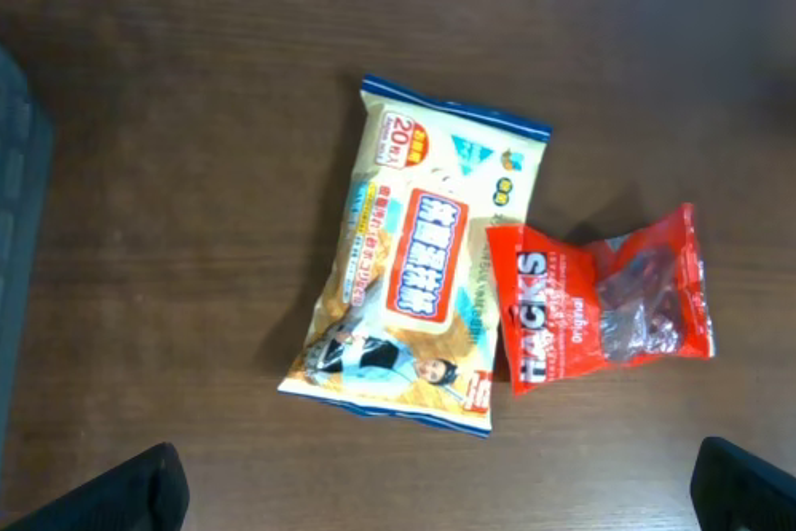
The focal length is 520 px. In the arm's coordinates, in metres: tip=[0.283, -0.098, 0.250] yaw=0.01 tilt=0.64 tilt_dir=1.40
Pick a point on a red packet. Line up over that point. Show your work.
Red packet: pixel (610, 303)
Spot straight below the gripper: (393, 405)
Gap right in the picture ≈ 0.143 m
Gap up in the picture ≈ 0.066 m
Picture right, in the arm's axes = (cos(yaw), sin(yaw)) = (cos(0.01), sin(0.01)) = (1.000, 0.010)
Picture up, in the arm's axes = (-sin(yaw), cos(yaw)) = (-0.010, 1.000)
Move = gap right × picture right + gap up × picture up = 0.143 × (1.000, 0.010) + 0.066 × (-0.010, 1.000) = (0.142, 0.067) m
Goal = tip + move = (0.283, -0.098) + (0.142, 0.067) = (0.425, -0.031) m
Distance to move = √(0.142² + 0.067²) = 0.157 m
Lined up already (within 0.02 m)? 0.157 ≥ 0.02, so no
